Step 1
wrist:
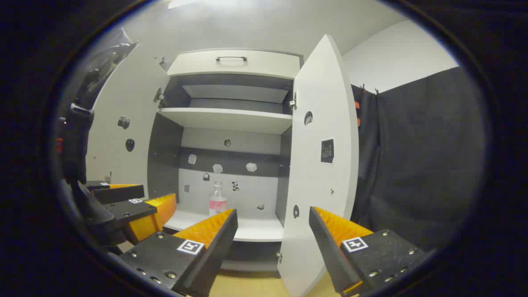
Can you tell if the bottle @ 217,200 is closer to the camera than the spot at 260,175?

yes

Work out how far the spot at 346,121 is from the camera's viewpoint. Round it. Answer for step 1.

Approximately 16 centimeters.

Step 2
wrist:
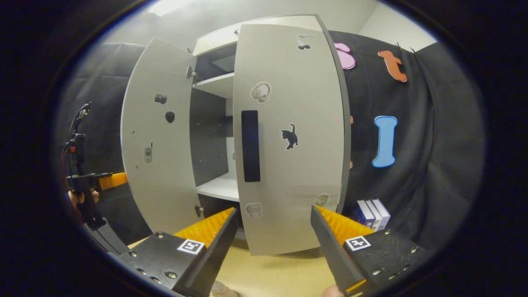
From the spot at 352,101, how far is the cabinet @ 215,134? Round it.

My estimate is 66 centimeters.

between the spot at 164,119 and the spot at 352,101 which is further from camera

The spot at 352,101 is the farther one.

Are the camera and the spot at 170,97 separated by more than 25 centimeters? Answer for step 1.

yes

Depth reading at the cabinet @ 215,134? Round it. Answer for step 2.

59 centimeters, roughly.

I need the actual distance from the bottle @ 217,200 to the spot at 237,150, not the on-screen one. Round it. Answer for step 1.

Around 29 centimeters, point to point.

